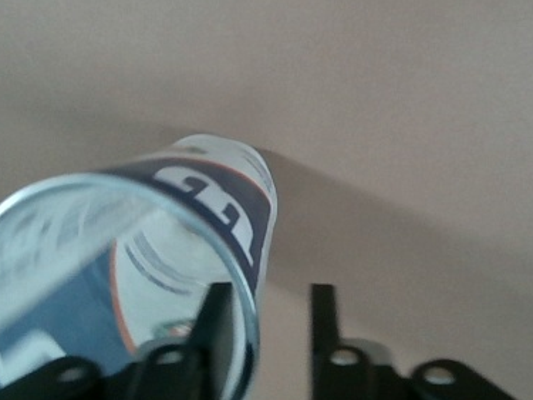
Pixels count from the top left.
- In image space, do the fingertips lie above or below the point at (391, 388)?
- In the picture, the fingertips are above the point at (391, 388).
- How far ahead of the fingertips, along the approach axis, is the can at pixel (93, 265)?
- About 3.9 centimetres, forward only.
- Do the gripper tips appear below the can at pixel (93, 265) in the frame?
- Yes.
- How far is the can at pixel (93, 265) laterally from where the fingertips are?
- Maybe 6.8 centimetres left.
